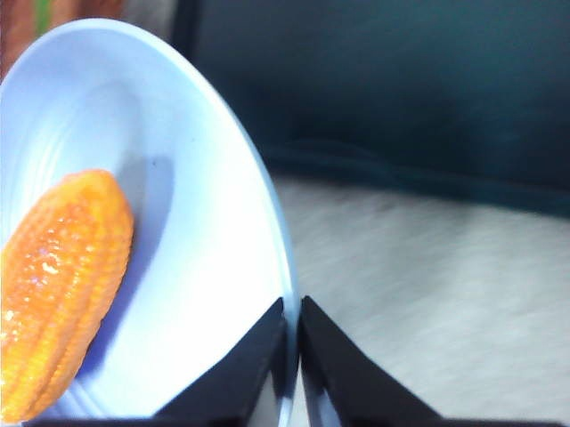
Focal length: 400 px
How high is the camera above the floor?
It's 20.1 cm up.
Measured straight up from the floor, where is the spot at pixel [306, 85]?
Its height is 0.0 cm.
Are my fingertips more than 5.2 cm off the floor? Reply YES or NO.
YES
